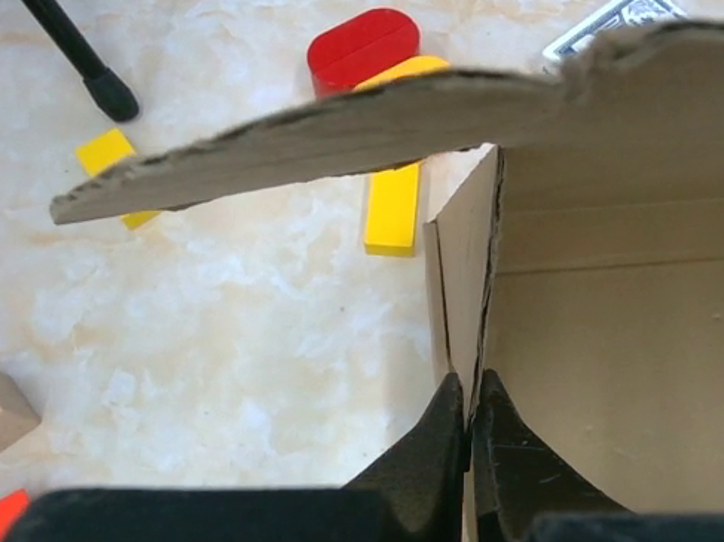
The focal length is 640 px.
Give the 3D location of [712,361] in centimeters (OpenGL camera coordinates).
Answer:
(17.3, -4.4, -29.1)

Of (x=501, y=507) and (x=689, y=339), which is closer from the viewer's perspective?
(x=501, y=507)

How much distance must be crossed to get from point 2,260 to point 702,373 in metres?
0.35

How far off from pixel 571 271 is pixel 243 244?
16.8 centimetres

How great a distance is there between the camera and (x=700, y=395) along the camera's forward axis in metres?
0.29

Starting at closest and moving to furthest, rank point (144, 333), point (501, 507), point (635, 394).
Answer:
point (501, 507) < point (635, 394) < point (144, 333)

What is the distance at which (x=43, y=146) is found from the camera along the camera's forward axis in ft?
1.24

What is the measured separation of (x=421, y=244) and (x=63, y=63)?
233 millimetres

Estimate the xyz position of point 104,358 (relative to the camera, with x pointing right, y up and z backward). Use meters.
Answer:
(-0.119, -0.042, -0.325)

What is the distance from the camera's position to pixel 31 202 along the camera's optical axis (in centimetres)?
36.4

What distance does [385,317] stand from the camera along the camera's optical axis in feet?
1.05

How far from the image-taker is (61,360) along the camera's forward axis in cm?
32.7

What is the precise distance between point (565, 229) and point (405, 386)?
0.348ft

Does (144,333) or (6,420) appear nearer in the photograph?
(6,420)

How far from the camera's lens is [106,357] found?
32.6cm

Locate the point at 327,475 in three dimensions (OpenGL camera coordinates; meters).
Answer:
(-0.015, -0.093, -0.292)

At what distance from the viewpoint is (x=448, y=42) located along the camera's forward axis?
0.39 meters

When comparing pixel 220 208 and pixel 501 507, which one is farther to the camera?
pixel 220 208

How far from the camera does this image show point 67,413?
0.32m

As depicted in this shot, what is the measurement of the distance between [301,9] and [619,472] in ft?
1.05

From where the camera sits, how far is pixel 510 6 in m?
0.40

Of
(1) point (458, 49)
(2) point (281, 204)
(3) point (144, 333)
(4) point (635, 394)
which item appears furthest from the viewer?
(1) point (458, 49)

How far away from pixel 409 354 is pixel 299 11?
22.6cm
